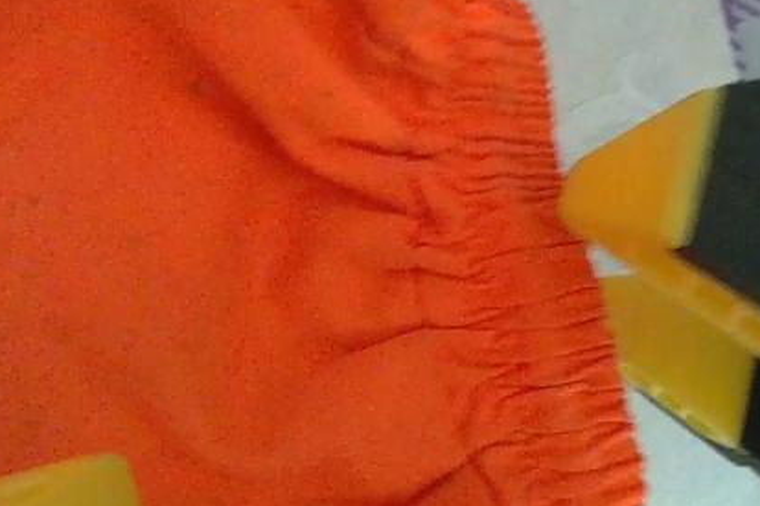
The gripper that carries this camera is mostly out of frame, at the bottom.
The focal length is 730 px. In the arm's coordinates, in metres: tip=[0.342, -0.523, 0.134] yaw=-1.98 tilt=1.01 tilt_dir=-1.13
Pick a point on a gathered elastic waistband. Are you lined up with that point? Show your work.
Gathered elastic waistband: at (516, 330)
Going straight down, the gripper lands at: (153, 455)
Gap right in the image ≈ 0.061 m
Gap up in the image ≈ 0.028 m
Image right, in the arm's axes = (cos(yaw), sin(yaw)) = (cos(-1.98), sin(-1.98)) = (-0.398, -0.917)
Image up, in the arm's axes = (-sin(yaw), cos(yaw)) = (0.917, -0.398)
Move = gap right · image right + gap up · image up = 0.061 · (-0.398, -0.917) + 0.028 · (0.917, -0.398) = (0.001, -0.067) m
New position = tip + move = (0.342, -0.523) + (0.001, -0.067) = (0.343, -0.590) m
Length of the move = √(0.001² + (-0.067)²) = 0.067 m
Lined up (within 0.02 m)? 0.067 ≥ 0.02, so no
